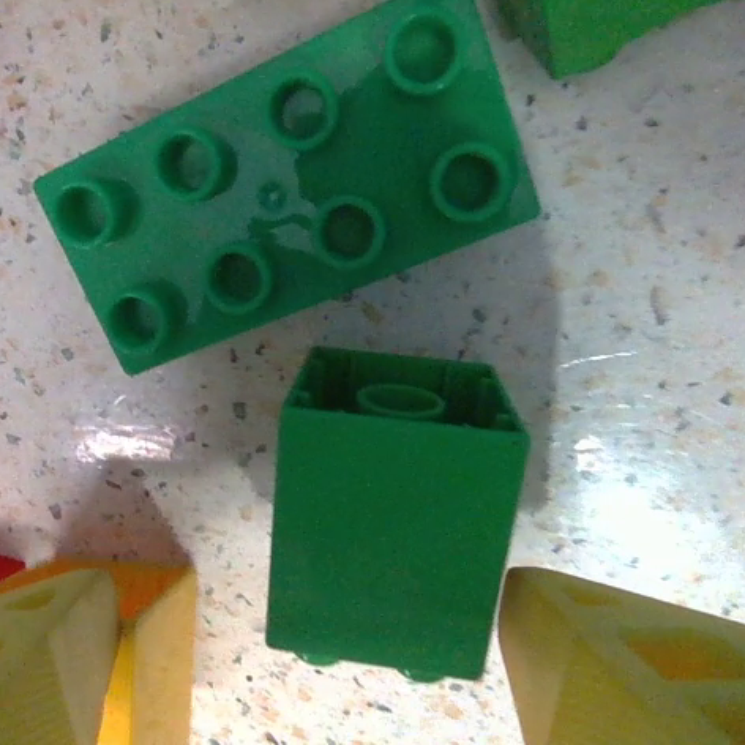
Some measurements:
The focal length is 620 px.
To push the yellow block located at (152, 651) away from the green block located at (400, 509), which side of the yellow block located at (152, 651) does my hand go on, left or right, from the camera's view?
right
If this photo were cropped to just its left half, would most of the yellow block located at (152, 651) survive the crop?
yes
